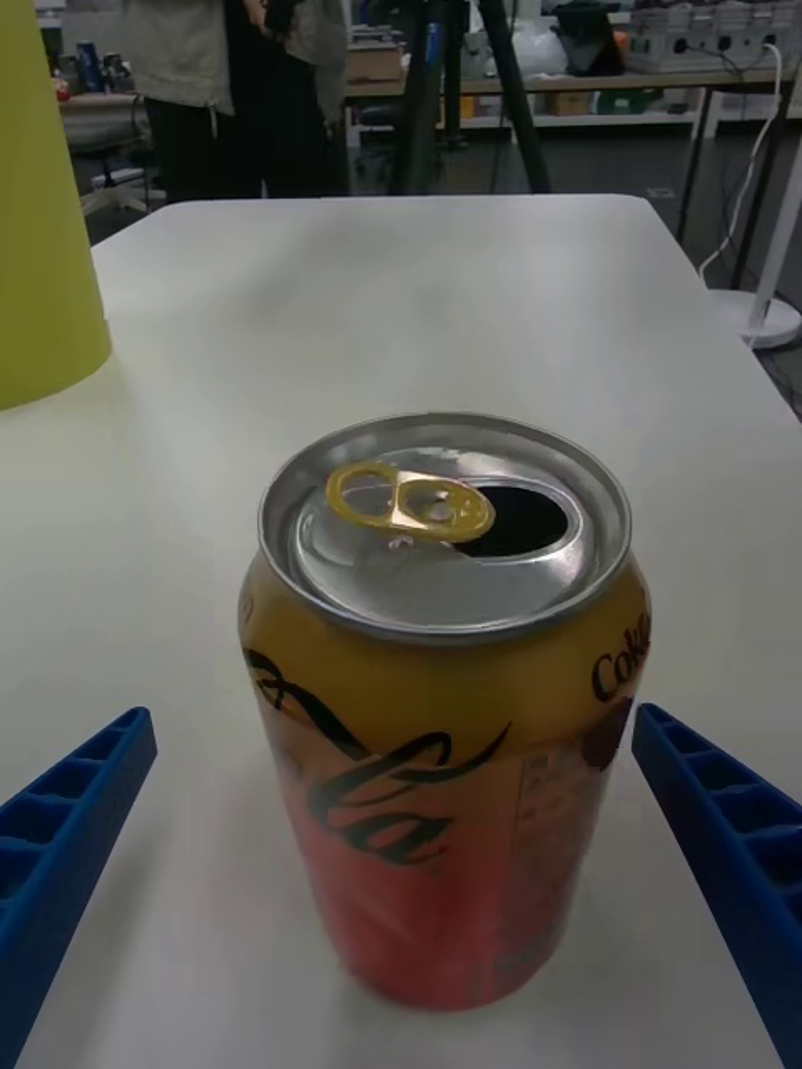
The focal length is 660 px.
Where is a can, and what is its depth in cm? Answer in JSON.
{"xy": [441, 719], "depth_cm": 8.3}
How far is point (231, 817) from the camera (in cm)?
19.0
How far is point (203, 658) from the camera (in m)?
0.238
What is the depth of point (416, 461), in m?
0.110
